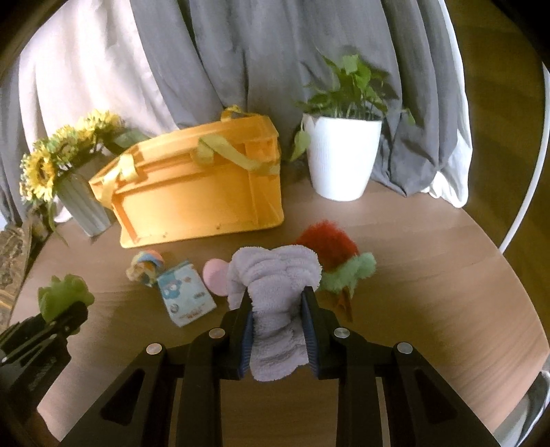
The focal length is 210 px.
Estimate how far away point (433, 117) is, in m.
0.26
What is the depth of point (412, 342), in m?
0.17
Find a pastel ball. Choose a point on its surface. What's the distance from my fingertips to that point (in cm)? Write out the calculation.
Where the fingertips would meet: pixel (280, 294), depth ≈ 12.9 cm
Pastel ball: pixel (215, 272), depth ≈ 22.7 cm
Ahead = object depth − fingertip depth = 22.7 − 12.9 = 9.8 cm
Right of the fingertips ≈ -7.2 cm
Down from the fingertips ≈ 0.4 cm
Total distance = √(ahead² + right² + down²) = √(9.8² + (-7.2)² + 0.4²) = 12.2 cm
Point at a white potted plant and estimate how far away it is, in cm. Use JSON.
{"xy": [339, 132], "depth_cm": 28.1}
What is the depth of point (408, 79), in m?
0.26
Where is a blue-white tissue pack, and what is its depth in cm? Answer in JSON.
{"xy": [188, 300], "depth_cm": 20.4}
